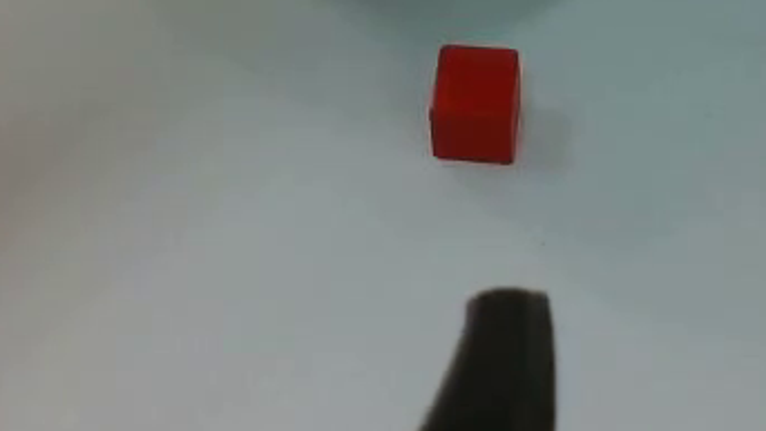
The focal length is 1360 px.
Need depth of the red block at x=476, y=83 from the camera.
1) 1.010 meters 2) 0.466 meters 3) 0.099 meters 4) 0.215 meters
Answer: 2)
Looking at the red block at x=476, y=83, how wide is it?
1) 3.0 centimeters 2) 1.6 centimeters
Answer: 1)
